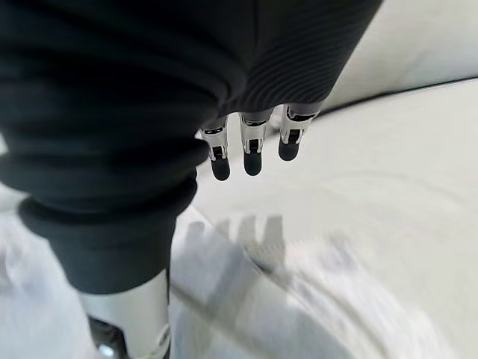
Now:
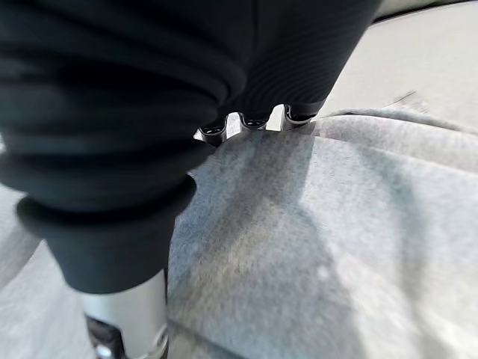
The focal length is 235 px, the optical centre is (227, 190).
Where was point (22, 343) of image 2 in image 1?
out of view
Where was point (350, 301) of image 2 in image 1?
out of view
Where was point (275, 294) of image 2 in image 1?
out of view
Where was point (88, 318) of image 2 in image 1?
on the gripper
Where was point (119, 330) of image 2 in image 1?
on the gripper
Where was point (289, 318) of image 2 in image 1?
out of view
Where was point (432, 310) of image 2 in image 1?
out of view
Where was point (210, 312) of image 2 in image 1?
out of view
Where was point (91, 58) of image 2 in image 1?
on the gripper
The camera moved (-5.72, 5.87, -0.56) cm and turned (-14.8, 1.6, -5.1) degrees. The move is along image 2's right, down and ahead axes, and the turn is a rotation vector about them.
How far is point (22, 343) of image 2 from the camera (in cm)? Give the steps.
In image 1: out of view, so can't triangulate
Depth by eye: about 12.0 cm
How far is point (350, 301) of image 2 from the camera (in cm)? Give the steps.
In image 1: out of view, so can't triangulate
Depth by eye: about 10.1 cm
